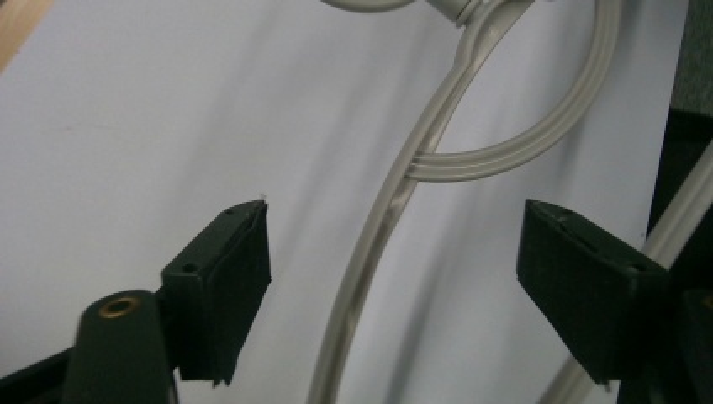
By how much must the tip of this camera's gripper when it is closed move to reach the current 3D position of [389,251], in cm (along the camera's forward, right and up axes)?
(10.5, 0.9, -2.2)

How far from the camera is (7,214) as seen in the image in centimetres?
26.7

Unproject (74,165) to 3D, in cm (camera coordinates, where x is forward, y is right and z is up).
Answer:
(27.2, -21.2, 2.7)

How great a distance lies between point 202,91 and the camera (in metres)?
0.275

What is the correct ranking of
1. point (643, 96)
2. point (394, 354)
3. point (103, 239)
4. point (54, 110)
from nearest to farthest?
point (394, 354) → point (643, 96) → point (103, 239) → point (54, 110)

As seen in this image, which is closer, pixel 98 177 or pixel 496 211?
pixel 496 211

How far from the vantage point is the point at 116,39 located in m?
0.305

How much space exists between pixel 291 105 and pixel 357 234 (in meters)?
0.106

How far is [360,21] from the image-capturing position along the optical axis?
0.897 ft

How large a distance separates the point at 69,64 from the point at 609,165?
0.412m

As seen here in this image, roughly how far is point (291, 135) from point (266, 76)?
0.056 metres

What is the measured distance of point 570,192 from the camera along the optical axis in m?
0.212

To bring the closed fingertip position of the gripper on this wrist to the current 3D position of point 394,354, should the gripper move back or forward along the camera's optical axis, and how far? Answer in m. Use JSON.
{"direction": "forward", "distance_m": 0.087}

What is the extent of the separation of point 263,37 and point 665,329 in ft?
0.963

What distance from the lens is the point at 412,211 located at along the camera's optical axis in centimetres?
22.3

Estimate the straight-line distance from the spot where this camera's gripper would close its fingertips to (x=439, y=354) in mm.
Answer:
118

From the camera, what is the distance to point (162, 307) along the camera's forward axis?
0.215 ft

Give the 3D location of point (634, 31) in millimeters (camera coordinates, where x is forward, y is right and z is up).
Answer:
(236, 181, 111)

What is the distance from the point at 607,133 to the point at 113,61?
36.9cm

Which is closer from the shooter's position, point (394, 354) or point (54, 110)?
point (394, 354)

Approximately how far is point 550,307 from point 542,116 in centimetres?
17.3

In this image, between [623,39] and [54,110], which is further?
[54,110]

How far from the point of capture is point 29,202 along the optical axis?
0.268 metres

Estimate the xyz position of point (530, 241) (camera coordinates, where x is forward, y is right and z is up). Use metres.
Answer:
(0.099, 0.047, -0.011)

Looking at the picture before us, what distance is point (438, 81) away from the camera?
248 mm

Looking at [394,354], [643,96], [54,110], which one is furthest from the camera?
[54,110]

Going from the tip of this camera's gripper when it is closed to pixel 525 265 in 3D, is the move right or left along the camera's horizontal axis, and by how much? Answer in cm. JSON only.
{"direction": "right", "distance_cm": 3.8}
